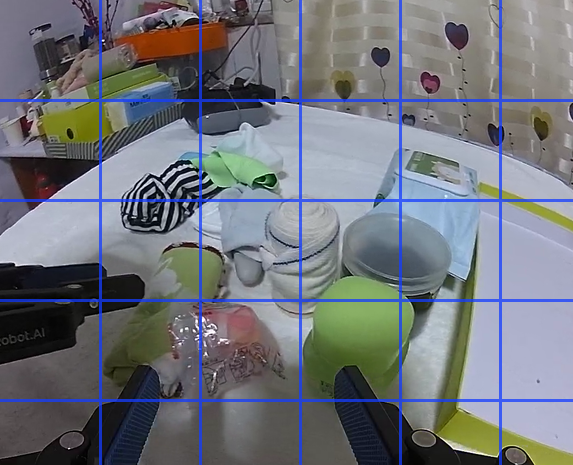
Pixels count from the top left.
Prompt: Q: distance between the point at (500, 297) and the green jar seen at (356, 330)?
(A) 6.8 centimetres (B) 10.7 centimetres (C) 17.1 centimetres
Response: C

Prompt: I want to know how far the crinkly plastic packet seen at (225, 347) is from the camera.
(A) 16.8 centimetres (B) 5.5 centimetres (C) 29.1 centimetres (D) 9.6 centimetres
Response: A

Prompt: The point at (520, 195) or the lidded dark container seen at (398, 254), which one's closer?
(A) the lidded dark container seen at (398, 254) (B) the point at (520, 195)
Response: A

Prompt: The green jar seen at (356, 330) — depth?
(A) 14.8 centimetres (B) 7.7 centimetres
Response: A

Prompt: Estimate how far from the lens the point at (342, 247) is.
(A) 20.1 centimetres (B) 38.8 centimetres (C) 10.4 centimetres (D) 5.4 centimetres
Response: A

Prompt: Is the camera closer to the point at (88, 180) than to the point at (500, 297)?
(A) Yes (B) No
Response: B

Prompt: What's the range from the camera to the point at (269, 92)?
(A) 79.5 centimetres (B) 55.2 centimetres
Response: B

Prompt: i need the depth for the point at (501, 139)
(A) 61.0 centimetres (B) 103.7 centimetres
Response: A

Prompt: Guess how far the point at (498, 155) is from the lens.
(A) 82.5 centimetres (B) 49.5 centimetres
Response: B

